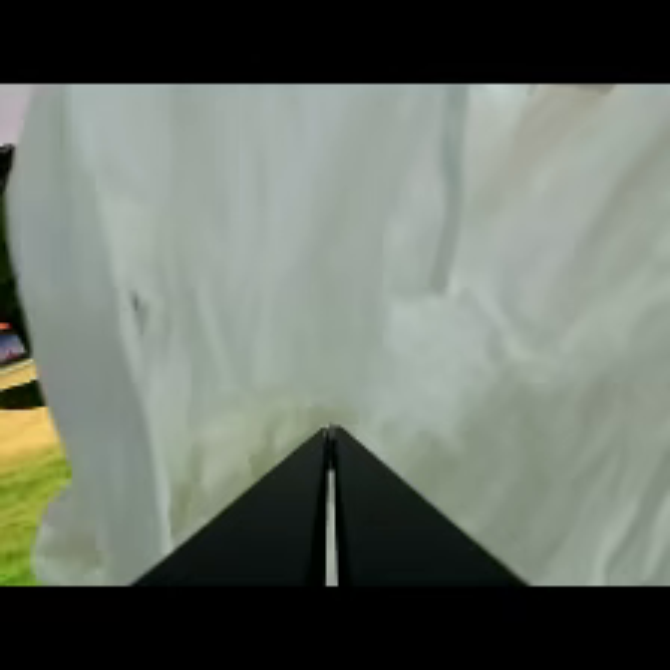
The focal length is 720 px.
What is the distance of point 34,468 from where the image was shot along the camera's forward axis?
62.2cm

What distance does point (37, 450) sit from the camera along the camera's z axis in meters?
0.630

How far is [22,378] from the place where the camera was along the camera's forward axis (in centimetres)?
65.5
